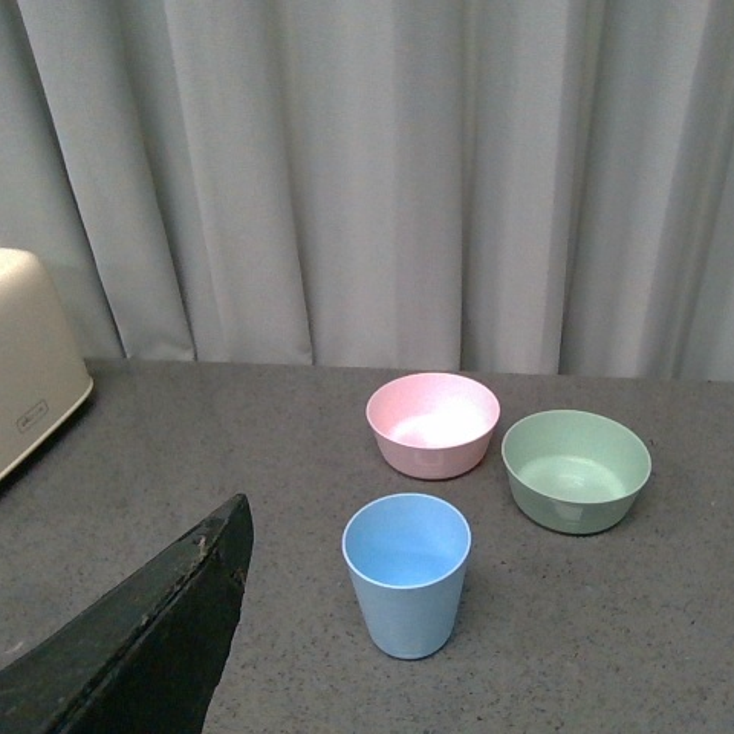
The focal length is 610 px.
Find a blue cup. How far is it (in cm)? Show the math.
Position in the image: (405, 542)
Edge pixels: (406, 494), (406, 658)
Size in the image = 658 − 494 = 164 px
Physical size ≈ 10.1 cm
Depth = focal length × physical size ÷ size in the image = 610 × 10.1 ÷ 164 = 37.6 cm
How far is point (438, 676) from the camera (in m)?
0.377
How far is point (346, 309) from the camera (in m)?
0.684
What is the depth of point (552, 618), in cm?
41.4
